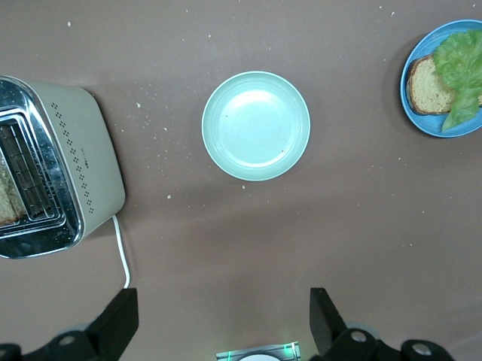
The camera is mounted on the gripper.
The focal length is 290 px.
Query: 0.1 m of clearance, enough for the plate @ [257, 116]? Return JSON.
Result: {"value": false}
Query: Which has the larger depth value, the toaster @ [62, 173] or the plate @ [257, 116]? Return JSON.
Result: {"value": "plate"}
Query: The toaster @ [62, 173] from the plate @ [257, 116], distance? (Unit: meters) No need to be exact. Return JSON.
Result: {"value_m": 0.33}
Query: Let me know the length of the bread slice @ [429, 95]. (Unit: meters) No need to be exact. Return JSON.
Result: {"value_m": 0.11}
